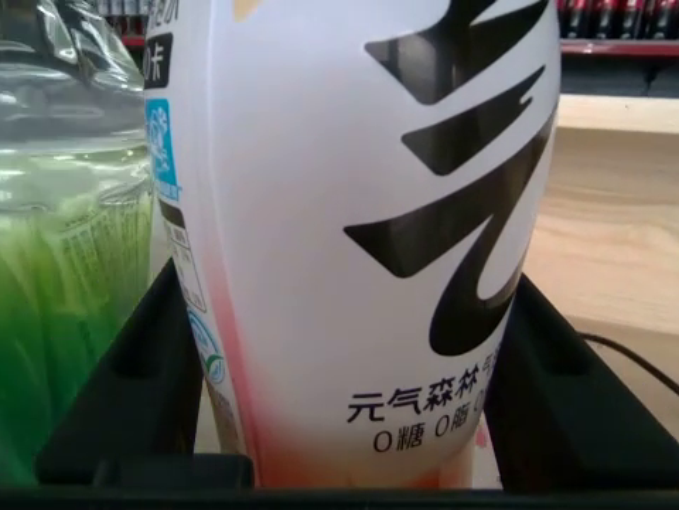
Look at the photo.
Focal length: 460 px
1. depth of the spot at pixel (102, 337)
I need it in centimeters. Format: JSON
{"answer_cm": 10.7}
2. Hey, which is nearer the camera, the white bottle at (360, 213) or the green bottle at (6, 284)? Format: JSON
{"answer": "white bottle"}
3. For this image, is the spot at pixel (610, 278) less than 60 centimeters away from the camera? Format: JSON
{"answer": true}
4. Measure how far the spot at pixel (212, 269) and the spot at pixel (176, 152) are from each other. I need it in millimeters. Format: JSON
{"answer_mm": 17}
